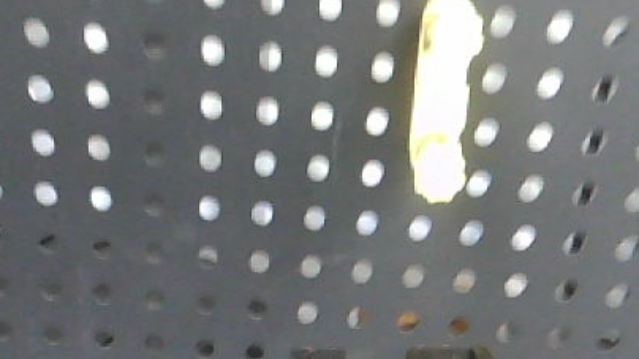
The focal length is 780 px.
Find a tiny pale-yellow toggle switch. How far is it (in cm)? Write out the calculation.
Position in the image: (449, 41)
Edge pixels: (414, 93), (468, 99)
Apparent size = sqrt((468 - 414)^2 + (99 - 93)^2) = 54 px
Real size ≈ 1.5 cm
Distance from the camera = focal length * real size / apparent size = 780 * 1.5 / 54 = 21.7 cm
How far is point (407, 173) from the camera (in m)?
0.238
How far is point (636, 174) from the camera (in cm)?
23.8
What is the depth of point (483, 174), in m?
0.238
